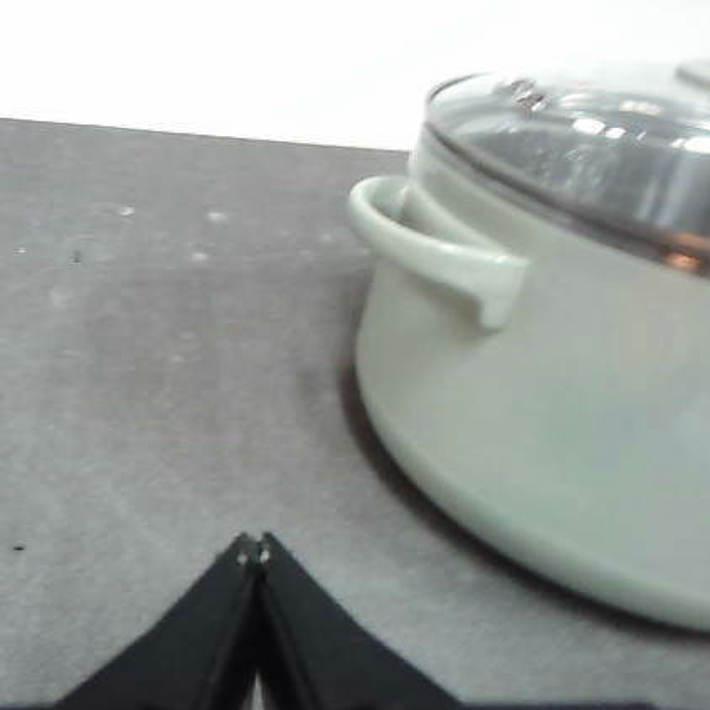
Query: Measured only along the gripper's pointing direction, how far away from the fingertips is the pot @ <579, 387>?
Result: I'd say 4 in.
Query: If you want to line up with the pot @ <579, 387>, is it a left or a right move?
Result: My answer: right.
